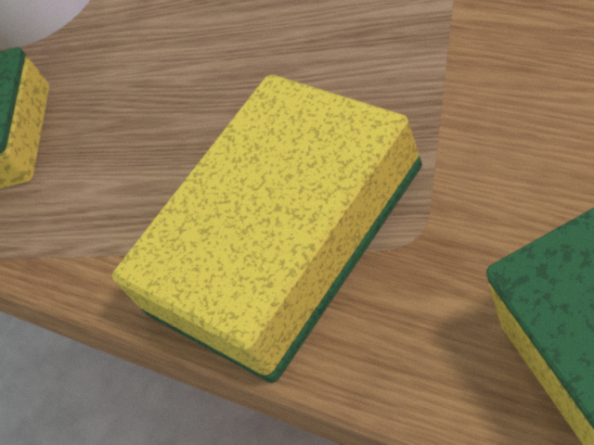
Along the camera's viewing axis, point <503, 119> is 0.37 meters out.
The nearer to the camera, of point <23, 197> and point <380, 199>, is point <380, 199>.
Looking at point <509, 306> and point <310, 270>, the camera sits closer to point <509, 306>.
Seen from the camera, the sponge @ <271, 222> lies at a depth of 0.34 meters.
